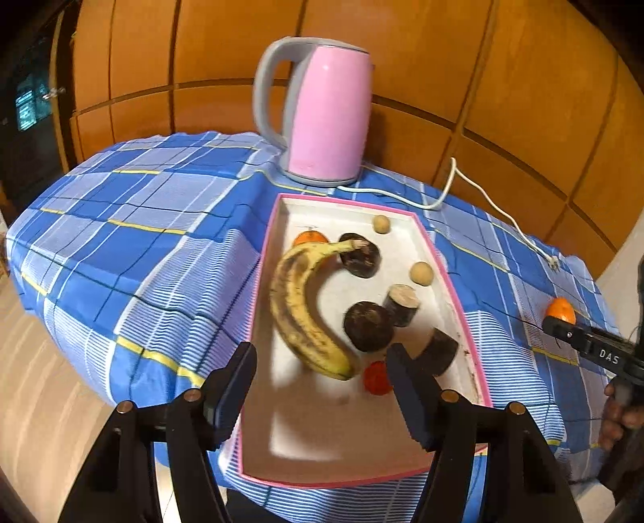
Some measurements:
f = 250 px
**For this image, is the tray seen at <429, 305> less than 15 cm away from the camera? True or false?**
false

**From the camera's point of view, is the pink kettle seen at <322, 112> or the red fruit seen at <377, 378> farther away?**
the pink kettle

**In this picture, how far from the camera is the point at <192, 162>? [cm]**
41.2 cm

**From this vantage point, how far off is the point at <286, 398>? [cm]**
16.5 cm

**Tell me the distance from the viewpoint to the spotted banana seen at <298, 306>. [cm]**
18.8 cm

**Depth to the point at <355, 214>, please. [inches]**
12.6 in

